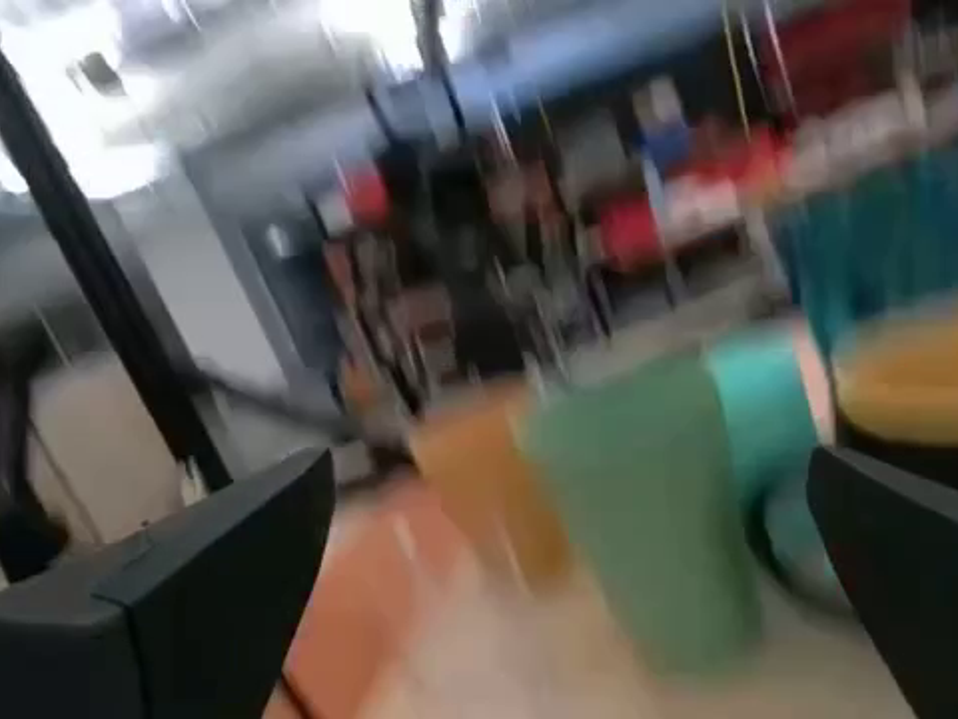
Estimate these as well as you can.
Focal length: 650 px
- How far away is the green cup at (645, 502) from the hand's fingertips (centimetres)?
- Roughly 13.2 centimeters
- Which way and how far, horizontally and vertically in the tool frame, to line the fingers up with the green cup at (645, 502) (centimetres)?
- Right by 3.9 centimeters, down by 7.2 centimeters
